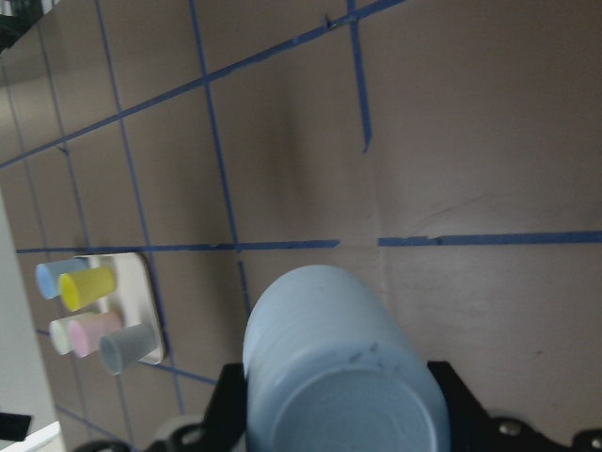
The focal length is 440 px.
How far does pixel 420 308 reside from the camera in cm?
47.9

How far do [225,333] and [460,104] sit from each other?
49.9 cm

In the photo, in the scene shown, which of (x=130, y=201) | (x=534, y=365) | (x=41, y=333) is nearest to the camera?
(x=534, y=365)

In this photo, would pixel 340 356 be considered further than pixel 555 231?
No

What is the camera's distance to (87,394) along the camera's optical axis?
113.4cm

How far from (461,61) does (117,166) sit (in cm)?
63.6

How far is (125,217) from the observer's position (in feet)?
2.709

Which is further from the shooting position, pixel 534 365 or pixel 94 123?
pixel 94 123

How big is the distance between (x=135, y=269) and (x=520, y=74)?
715 millimetres

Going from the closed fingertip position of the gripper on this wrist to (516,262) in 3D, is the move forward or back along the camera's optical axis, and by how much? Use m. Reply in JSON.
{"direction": "forward", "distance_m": 0.246}

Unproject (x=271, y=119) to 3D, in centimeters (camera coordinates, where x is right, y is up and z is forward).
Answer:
(-4.0, 13.5, 55.3)

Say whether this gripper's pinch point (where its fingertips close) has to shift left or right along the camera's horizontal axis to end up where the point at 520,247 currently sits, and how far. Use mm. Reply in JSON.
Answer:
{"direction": "right", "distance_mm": 188}

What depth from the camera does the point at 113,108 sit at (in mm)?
772

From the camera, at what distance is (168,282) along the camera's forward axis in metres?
0.784

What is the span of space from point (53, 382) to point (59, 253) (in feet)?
1.566

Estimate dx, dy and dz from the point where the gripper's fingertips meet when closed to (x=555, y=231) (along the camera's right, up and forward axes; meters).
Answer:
(0.209, 0.053, 0.221)

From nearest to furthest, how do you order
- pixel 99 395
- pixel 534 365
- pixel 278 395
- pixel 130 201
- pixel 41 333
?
1. pixel 278 395
2. pixel 534 365
3. pixel 130 201
4. pixel 99 395
5. pixel 41 333

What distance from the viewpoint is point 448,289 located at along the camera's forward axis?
0.455 m

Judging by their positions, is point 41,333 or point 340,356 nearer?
point 340,356

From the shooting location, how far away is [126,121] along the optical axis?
2.481ft

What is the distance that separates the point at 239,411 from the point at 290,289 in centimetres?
5.4

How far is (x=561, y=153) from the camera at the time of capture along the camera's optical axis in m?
0.366

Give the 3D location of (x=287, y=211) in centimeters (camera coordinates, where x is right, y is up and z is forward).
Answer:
(-2.0, 1.9, 56.9)

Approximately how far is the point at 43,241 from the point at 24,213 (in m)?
0.110

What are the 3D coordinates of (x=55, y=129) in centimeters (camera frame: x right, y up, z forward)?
(-52.9, 20.6, 93.1)

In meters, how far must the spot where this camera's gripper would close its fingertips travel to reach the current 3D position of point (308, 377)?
0.046

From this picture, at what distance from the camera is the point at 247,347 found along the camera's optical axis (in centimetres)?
16.1
